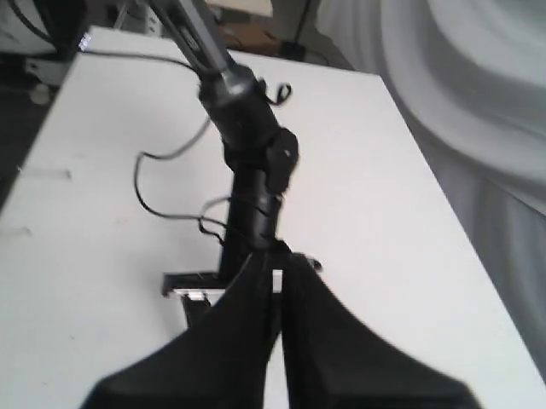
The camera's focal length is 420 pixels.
Give me the range from the camera to the point at (172, 277). Report lengths in mm. Use a full sentence. Answer: From the viewpoint of this photo, the point at (172, 277) is 426 millimetres away.
Which is nearer in depth, the point at (414, 307) or the point at (514, 204)? Use a full sentence. Answer: Depth-wise, of the point at (414, 307) and the point at (514, 204), the nearer is the point at (414, 307).
How far is the point at (55, 290) from me, looking through this camera? Report lengths in mm. Use a full sentence. Answer: The distance between the lens and the point at (55, 290) is 479 millimetres.
Guess how far the point at (130, 256) is from the lens. Report lengths in mm. Use a full sentence. Answer: The point at (130, 256) lies at roughly 534 millimetres from the camera.
Which is further off, the point at (403, 58) or the point at (277, 187)? Use a full sentence. Answer: Between the point at (403, 58) and the point at (277, 187), the greater distance from the camera belongs to the point at (403, 58).
